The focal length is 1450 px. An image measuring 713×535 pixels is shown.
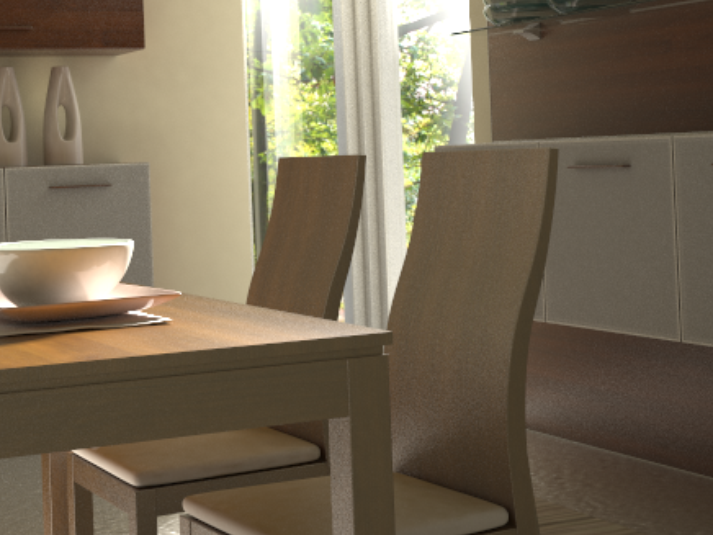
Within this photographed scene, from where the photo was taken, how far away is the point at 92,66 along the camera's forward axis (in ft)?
19.0

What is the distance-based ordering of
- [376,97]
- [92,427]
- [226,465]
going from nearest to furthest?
1. [92,427]
2. [226,465]
3. [376,97]

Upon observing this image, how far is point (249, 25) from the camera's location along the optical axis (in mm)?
6231

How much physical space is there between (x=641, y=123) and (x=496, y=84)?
82 cm

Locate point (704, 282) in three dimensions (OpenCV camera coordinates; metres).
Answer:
(0.93, 0.03, 4.00)

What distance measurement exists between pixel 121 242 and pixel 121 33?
354cm

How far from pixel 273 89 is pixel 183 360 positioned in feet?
15.2

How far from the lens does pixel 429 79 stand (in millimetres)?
6075

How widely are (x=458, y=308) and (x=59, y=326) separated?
2.29ft

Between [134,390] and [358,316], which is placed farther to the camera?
[358,316]

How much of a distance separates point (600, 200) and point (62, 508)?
6.50ft

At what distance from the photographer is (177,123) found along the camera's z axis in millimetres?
5967

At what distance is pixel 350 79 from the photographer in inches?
255

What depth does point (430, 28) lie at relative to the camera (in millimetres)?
6036

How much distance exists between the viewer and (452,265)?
246 cm

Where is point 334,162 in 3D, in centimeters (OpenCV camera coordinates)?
(-4, -21, 287)

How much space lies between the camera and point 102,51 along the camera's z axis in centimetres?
555

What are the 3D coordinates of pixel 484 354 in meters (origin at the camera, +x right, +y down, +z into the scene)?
(0.20, 0.13, 2.33)

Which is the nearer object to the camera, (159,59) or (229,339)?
(229,339)

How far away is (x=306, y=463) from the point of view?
2785mm

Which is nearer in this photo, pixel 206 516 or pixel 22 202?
pixel 206 516

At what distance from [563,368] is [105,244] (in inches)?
125

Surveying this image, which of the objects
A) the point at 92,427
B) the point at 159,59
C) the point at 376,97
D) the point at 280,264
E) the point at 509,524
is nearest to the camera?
the point at 92,427
